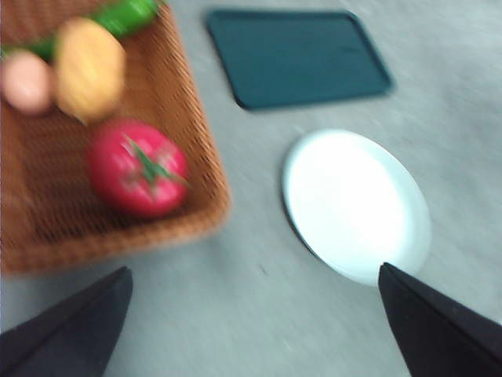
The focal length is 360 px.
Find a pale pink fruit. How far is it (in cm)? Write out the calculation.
Pixel: (26, 82)
Opposite edges: (26, 52), (26, 114)
Span in pixels = 114 − 52 = 62 px
Actual span ≈ 5.8 cm
Distance = focal length × actual span ÷ span in pixels = 360 × 5.8 ÷ 62 = 33.7 cm
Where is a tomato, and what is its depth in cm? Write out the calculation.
Pixel: (137, 168)
Opposite edges: (138, 121), (138, 214)
Span in pixels = 214 − 121 = 93 px
Actual span ≈ 8.0 cm
Distance = focal length × actual span ÷ span in pixels = 360 × 8.0 ÷ 93 = 31.0 cm
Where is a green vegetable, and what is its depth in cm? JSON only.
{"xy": [125, 16], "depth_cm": 37.2}
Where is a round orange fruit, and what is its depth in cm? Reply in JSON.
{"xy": [89, 69], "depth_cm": 31.9}
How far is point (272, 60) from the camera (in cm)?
49.9
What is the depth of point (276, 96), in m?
0.472
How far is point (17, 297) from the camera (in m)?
0.295
